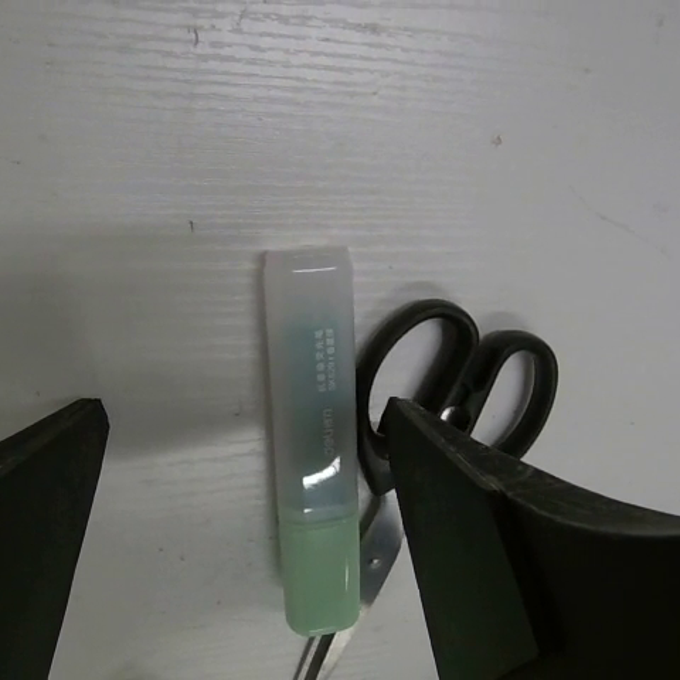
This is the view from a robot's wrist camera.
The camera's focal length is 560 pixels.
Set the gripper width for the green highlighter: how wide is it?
about 2.3 centimeters
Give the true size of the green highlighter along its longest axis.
about 11.6 centimeters
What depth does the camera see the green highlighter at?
about 14.9 centimeters
